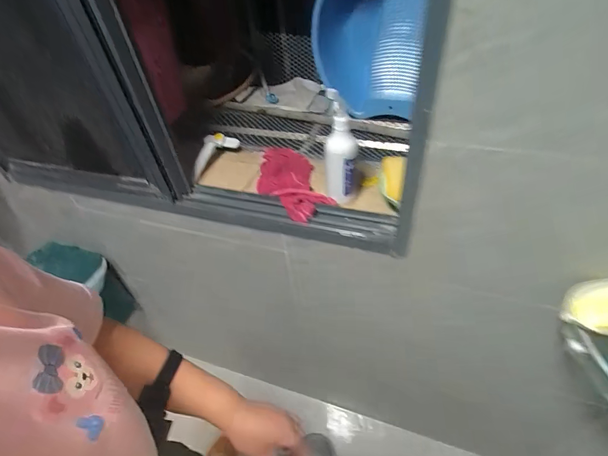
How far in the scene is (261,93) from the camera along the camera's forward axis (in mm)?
1143

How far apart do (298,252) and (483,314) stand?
0.39 meters

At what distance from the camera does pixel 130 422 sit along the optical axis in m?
0.30

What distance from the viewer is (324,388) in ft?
4.33

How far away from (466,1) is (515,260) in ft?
1.34

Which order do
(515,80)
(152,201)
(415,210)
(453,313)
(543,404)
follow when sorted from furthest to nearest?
(543,404) → (152,201) → (453,313) → (415,210) → (515,80)

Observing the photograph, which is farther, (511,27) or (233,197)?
(233,197)

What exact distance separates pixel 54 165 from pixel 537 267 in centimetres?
101.3

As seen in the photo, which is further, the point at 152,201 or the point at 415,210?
the point at 152,201

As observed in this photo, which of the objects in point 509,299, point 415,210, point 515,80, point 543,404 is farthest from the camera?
point 543,404

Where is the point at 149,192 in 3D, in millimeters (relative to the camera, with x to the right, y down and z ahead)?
(-342, -79, 771)

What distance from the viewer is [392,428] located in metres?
1.31

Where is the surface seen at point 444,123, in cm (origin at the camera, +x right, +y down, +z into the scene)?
(18.4, -13.7, 45.6)

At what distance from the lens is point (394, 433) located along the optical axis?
51.27 inches

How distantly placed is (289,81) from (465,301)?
884mm

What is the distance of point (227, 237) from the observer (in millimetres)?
790

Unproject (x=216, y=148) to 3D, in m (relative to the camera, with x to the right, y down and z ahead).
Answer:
(-0.232, -0.210, 0.923)

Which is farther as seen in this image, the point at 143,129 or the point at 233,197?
the point at 233,197

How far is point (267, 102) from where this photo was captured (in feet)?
3.76

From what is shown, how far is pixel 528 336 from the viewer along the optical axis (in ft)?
2.24

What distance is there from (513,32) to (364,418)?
1342 millimetres

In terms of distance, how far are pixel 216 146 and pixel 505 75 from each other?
701mm

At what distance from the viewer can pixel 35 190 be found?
2.967ft
